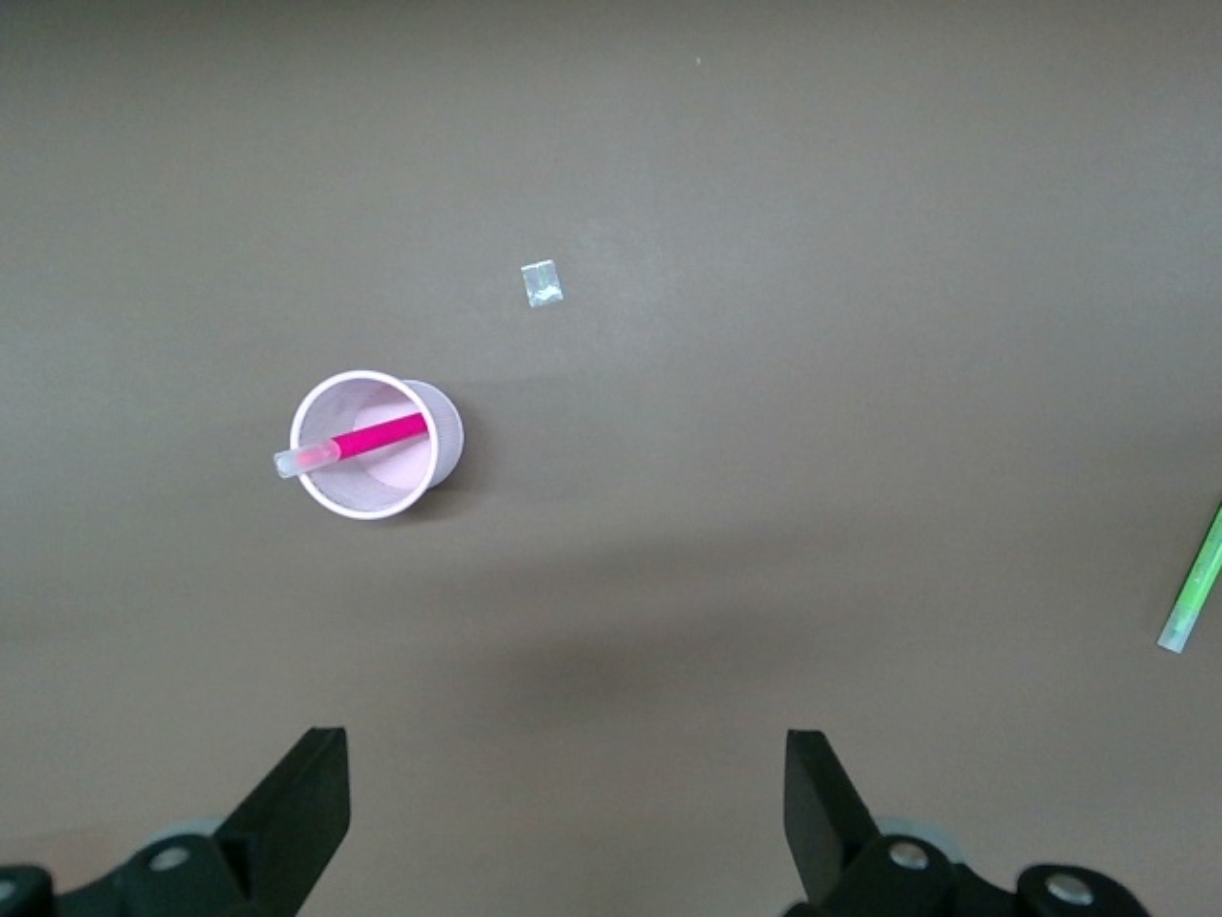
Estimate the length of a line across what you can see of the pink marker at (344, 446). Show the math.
Real size ≈ 10.1 cm
Edges: (278, 467), (424, 423)
Size in the image = √((424 − 278)² + (467 − 423)²) = 152 px
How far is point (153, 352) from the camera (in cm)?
53.3
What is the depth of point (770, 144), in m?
0.517
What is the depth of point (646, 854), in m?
0.577
